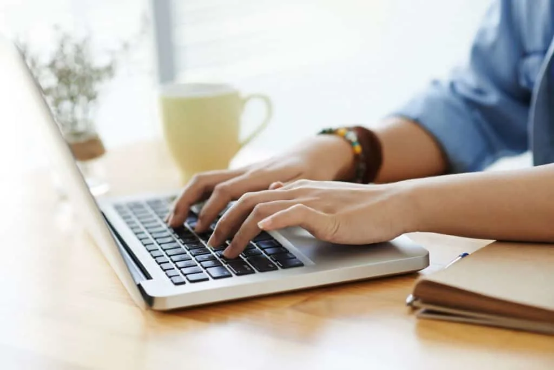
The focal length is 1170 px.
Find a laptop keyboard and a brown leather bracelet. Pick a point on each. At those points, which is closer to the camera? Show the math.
Laptop keyboard: pixel (193, 248), depth ≈ 97.4 cm
Brown leather bracelet: pixel (362, 151), depth ≈ 120.5 cm
Comparison: 97.4 < 120.5
Closer to the camera: laptop keyboard
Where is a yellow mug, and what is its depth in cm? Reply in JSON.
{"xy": [205, 124], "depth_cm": 123.2}
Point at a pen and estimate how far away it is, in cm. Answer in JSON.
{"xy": [453, 262], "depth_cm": 91.6}
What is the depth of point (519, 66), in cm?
130.6
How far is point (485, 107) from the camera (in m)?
1.29
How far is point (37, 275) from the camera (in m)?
0.99
